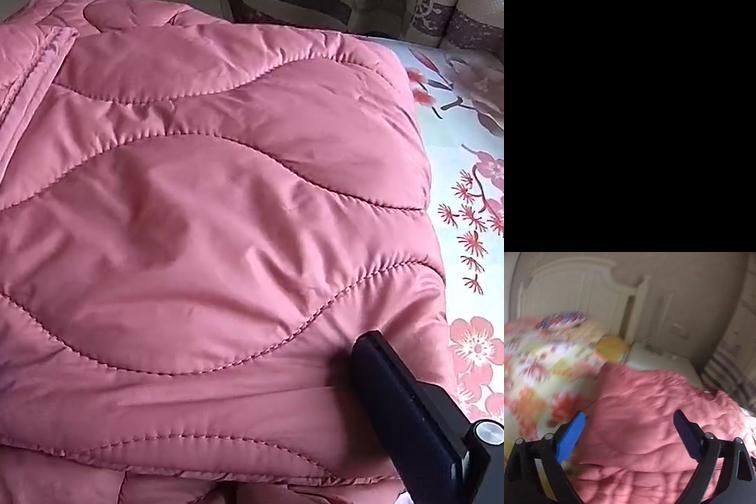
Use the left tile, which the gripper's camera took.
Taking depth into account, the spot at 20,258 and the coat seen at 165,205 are 4.2 cm apart.
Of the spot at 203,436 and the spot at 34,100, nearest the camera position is the spot at 203,436.
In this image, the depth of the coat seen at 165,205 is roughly 11.8 cm.
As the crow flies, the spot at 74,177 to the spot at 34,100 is 4.0 cm.
